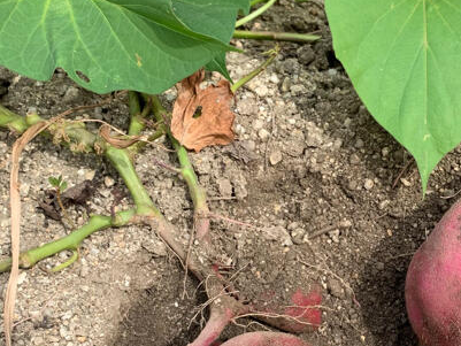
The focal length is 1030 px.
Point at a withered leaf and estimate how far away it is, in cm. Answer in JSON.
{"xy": [202, 114], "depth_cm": 48.2}
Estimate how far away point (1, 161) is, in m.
0.480
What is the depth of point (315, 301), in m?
0.472
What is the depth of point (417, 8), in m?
0.441
